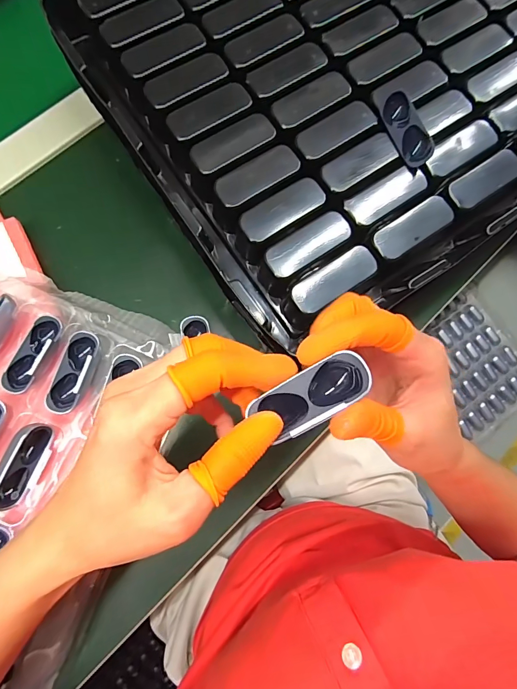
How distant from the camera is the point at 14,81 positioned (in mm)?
389

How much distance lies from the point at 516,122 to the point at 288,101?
178 millimetres

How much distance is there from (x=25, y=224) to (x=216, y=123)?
186 millimetres

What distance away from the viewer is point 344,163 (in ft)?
0.889

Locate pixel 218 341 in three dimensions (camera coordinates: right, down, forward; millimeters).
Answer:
(-19, -1, 176)

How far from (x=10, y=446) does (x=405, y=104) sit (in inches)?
14.39

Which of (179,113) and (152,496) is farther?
(179,113)

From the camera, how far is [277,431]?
0.164m

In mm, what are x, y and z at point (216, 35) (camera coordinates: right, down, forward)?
(-33, -239, 285)

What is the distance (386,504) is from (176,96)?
464mm

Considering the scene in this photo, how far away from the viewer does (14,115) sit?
40.1cm

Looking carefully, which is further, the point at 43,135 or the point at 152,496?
the point at 43,135

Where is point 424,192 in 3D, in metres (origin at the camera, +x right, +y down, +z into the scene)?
(0.122, -0.112, 0.271)

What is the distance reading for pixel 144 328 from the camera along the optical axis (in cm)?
29.3

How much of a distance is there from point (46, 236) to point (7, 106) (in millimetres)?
198

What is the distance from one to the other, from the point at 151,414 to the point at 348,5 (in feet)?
1.171

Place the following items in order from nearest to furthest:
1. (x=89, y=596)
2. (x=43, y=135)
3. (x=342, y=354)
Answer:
(x=342, y=354)
(x=89, y=596)
(x=43, y=135)

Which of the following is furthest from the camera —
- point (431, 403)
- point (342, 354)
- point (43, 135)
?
point (43, 135)

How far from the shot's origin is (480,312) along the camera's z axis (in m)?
0.998

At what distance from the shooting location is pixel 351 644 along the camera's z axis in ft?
0.708

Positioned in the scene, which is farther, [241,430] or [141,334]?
[141,334]

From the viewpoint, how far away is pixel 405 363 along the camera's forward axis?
0.608ft

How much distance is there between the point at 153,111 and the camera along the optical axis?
0.882 ft
